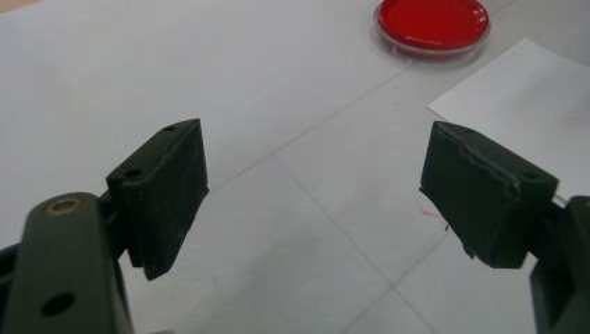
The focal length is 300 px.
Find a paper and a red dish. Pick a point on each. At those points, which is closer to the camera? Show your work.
Paper: at (529, 89), depth ≈ 18.9 cm
Red dish: at (430, 24), depth ≈ 21.2 cm
Compare the depths: 18.9 < 21.2
Closer: paper
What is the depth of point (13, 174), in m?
0.172
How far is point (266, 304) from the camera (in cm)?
12.8
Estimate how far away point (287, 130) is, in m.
0.182
